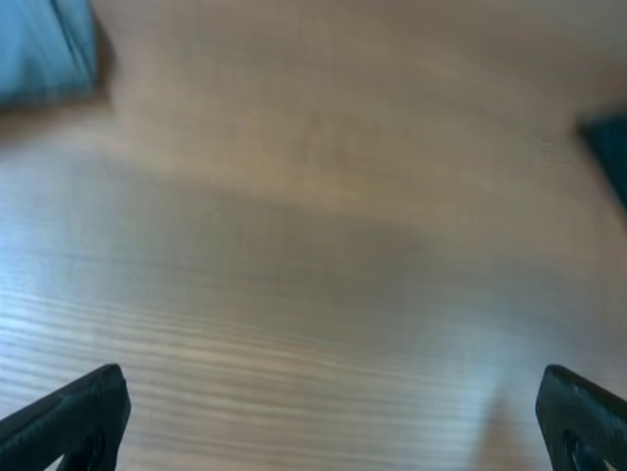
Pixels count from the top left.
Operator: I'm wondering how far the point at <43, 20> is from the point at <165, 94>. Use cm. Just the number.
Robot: 9.7
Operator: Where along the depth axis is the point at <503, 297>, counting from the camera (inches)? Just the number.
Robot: 16.1
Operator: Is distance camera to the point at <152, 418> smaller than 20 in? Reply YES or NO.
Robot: YES.
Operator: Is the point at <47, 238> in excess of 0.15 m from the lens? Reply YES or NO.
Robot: YES.
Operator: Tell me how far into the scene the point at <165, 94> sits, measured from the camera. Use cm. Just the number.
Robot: 38.2
